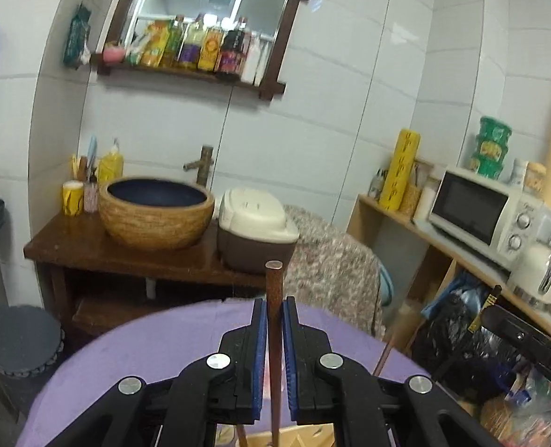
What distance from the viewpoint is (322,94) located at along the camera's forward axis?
1143 mm

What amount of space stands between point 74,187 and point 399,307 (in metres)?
1.45

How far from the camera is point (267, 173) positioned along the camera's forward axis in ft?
3.98

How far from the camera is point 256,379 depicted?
0.241 ft

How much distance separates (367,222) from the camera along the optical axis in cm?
141.9

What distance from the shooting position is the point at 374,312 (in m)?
1.02

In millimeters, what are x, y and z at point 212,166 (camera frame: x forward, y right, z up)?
(1138, -256, 233)

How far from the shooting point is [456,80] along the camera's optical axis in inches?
39.44

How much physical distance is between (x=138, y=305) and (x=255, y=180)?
2.271 feet

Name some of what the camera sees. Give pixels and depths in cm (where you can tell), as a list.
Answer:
- rice cooker (255,223): 74.1 cm
- purple tablecloth (161,354): 44.0 cm
- wooden counter (86,246): 70.6 cm
- microwave (480,212): 80.3 cm
- woven basin (155,212): 71.1 cm
- brown wooden chopstick (274,363)

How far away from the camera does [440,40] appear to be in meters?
1.06

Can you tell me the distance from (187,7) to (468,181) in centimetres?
125.8

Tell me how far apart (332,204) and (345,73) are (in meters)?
0.63

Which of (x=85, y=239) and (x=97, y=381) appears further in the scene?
(x=85, y=239)

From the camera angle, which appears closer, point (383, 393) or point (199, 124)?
point (383, 393)

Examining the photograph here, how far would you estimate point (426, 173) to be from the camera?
3.626ft

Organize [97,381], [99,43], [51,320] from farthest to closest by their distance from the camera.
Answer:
1. [99,43]
2. [51,320]
3. [97,381]

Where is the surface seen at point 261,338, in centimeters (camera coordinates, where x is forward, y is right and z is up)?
(9.2, -0.5, -3.9)
